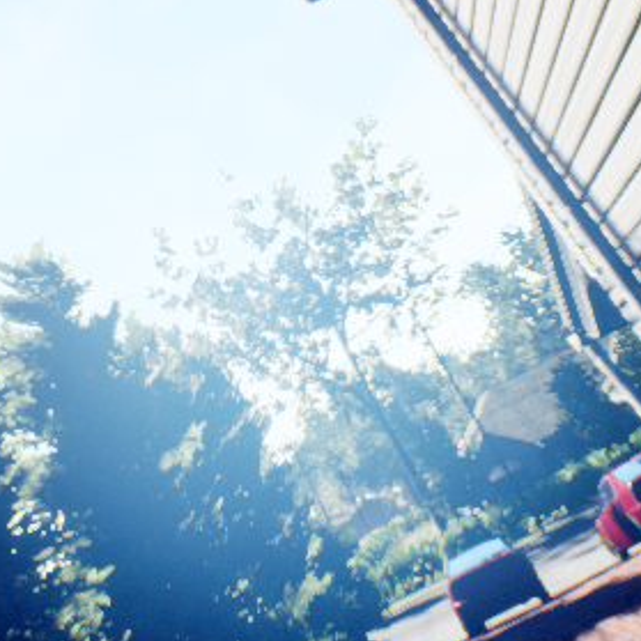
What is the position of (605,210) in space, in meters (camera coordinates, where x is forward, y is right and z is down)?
(4.16, 1.50, -0.62)

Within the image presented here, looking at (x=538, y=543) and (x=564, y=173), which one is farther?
(x=538, y=543)

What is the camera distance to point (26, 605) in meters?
7.82

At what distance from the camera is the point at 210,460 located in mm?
18258

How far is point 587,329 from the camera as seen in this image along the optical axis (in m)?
5.94

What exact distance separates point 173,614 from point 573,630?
616 centimetres

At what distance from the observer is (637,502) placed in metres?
16.0

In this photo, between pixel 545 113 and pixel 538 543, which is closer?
pixel 545 113

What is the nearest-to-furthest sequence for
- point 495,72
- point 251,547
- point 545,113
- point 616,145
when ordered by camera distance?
point 616,145 → point 545,113 → point 495,72 → point 251,547

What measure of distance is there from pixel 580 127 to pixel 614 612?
380 inches

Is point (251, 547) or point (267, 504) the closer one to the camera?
point (251, 547)

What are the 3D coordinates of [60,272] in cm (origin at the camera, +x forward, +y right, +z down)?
(1452, -539, -103)

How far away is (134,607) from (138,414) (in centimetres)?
320

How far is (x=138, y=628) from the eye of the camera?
479 inches

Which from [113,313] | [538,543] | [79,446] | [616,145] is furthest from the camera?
[538,543]

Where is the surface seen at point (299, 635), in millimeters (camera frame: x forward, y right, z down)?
(12770, -454, 5091)

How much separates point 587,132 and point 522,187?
1.36m

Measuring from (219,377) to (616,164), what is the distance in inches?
848

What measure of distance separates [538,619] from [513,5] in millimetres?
12260

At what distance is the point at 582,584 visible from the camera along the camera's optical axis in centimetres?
1589

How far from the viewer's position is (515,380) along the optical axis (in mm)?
55534

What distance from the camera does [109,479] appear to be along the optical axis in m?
13.0

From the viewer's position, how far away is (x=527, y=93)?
4.20 metres
